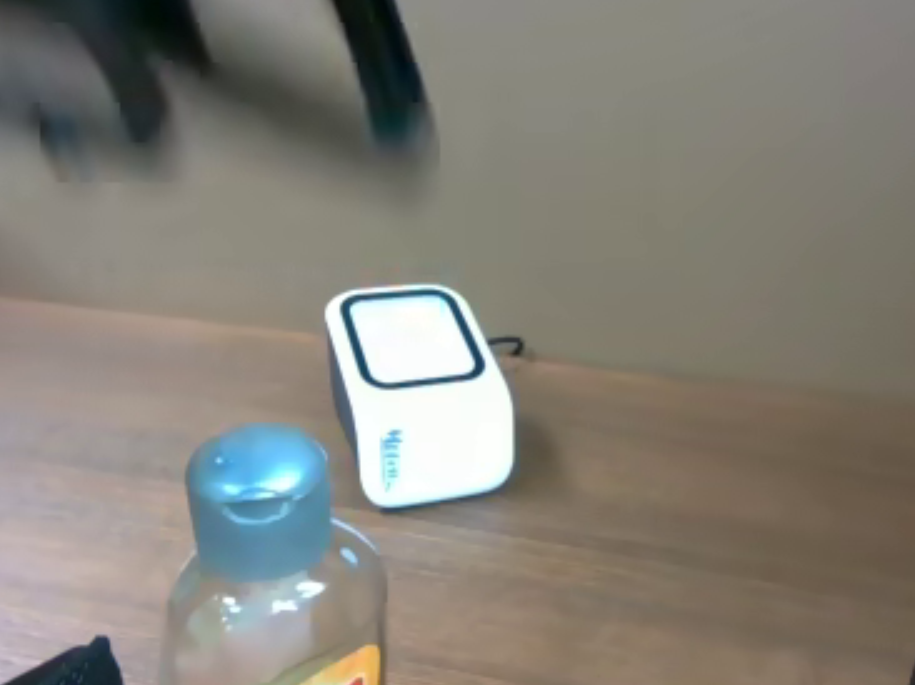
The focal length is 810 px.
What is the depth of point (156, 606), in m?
0.371
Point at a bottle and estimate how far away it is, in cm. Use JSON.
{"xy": [273, 663], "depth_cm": 18.8}
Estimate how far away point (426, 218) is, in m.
0.611
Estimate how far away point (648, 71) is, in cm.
53.5
